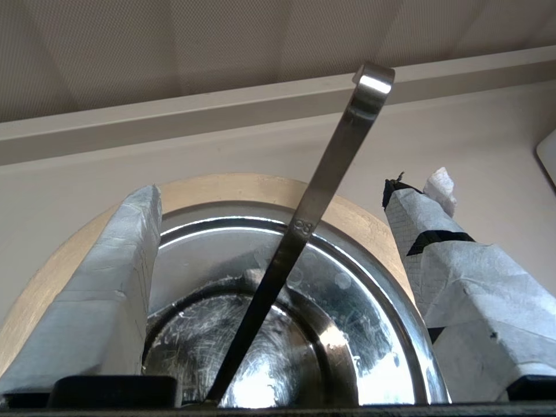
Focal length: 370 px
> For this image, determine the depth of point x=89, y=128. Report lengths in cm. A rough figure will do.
roughly 25 cm
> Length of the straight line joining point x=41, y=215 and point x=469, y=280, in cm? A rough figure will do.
roughly 27 cm
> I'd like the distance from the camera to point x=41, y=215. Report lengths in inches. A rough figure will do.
roughly 10 in
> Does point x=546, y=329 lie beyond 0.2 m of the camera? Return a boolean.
false
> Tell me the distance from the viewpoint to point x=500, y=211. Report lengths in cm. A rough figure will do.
roughly 29 cm
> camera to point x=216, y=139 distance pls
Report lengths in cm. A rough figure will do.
roughly 29 cm
